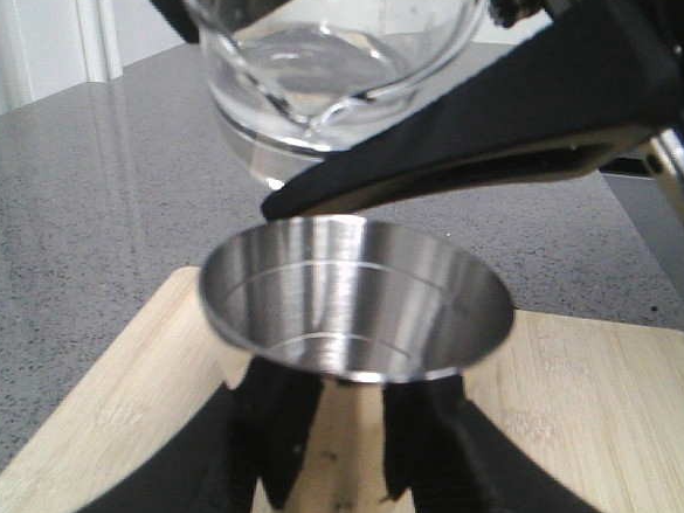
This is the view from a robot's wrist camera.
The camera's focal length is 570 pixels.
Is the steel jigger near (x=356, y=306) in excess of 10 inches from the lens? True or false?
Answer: false
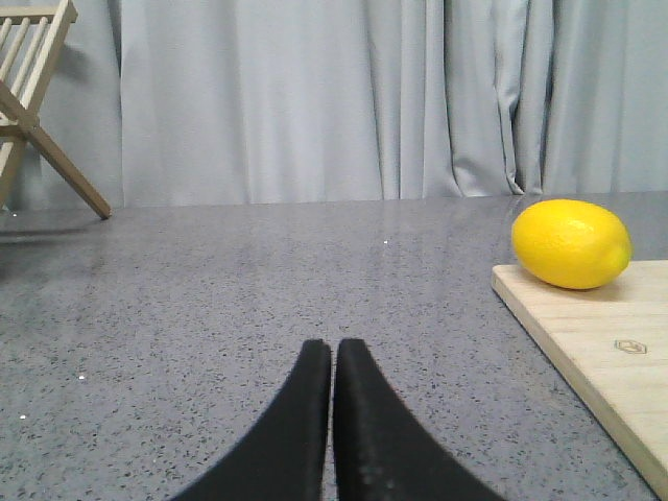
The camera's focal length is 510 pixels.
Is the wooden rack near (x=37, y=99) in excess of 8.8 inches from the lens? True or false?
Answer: true
